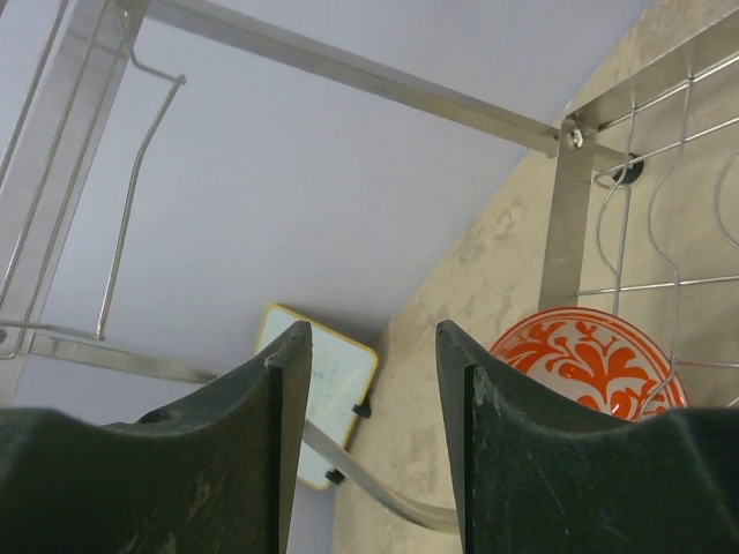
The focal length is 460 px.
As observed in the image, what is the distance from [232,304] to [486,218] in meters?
0.455

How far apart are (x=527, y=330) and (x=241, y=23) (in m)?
0.226

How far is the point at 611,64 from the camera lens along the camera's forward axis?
15.40 inches

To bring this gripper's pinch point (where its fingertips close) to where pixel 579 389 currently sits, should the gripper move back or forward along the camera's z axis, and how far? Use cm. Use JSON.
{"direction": "forward", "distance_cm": 11.6}

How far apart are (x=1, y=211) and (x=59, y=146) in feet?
0.137

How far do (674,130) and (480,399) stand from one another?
12.59 inches

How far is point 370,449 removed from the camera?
2.352 feet

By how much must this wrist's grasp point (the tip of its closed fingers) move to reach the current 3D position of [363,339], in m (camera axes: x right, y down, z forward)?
(-0.025, 0.088, 0.682)

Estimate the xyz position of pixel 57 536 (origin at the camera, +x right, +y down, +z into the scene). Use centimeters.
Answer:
(-2.6, 2.1, 3.7)

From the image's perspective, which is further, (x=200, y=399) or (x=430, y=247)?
(x=430, y=247)

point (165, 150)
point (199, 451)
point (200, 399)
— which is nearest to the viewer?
point (199, 451)

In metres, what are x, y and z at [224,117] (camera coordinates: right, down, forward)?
(-0.165, -0.179, 0.487)

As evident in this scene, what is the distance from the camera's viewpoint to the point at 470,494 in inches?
3.77

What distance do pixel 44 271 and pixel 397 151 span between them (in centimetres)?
37.3

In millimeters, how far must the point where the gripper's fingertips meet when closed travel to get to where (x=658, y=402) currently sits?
179

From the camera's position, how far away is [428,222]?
0.587m

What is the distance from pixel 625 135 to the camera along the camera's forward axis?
0.339m

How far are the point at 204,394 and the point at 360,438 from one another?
2.383 ft

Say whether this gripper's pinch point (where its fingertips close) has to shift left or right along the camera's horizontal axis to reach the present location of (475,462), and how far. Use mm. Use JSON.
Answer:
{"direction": "right", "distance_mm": 21}

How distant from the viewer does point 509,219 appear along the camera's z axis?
1.602 ft

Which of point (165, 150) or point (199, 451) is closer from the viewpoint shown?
point (199, 451)

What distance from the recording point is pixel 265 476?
0.284ft

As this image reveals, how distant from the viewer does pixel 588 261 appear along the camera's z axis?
362 millimetres

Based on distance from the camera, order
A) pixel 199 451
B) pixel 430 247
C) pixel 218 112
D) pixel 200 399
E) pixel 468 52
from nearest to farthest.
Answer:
pixel 199 451 → pixel 200 399 → pixel 468 52 → pixel 218 112 → pixel 430 247

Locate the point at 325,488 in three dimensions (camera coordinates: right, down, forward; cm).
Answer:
(-9.4, 37.1, 81.3)

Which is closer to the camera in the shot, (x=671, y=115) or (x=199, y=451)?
(x=199, y=451)

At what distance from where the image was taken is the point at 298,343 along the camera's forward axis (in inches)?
4.80
